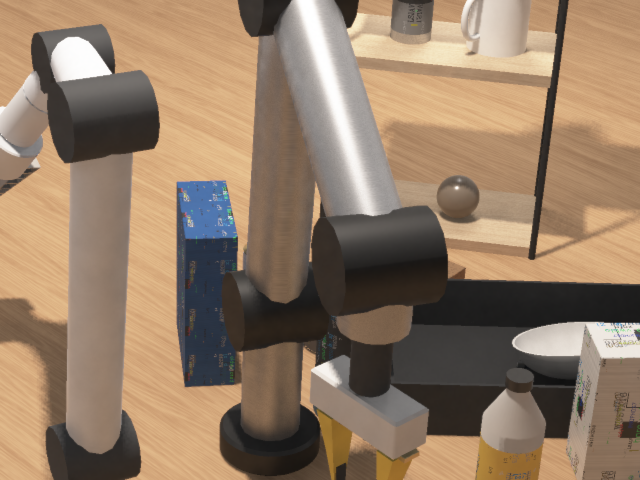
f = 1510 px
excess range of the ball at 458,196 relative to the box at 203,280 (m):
0.4
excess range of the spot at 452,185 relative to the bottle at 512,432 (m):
0.7
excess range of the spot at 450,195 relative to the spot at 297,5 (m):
0.8
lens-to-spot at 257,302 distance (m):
1.7
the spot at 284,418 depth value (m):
1.8
